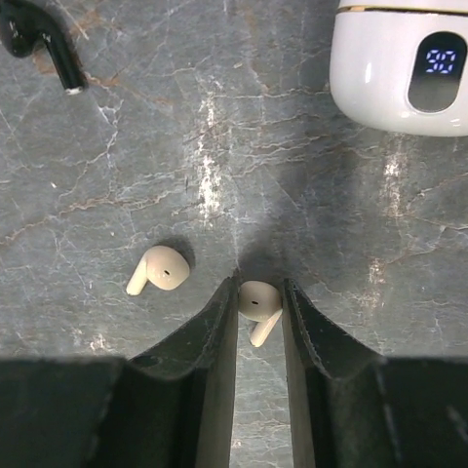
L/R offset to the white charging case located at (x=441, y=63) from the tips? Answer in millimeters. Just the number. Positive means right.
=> 46
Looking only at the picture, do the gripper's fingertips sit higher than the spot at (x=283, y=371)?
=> yes
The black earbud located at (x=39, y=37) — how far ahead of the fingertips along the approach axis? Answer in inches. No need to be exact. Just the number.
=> 2
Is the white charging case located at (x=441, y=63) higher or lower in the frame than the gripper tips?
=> higher
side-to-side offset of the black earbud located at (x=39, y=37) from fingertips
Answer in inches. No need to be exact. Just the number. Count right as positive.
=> -3
